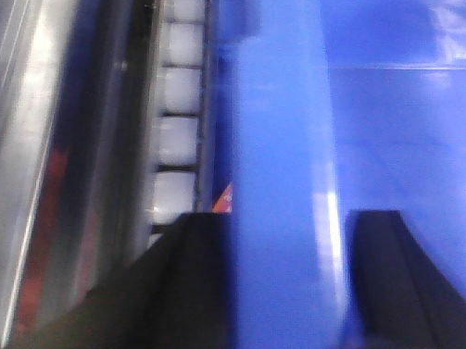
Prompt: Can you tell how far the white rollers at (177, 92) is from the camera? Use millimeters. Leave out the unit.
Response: 318

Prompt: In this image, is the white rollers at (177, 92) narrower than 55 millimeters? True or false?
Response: true

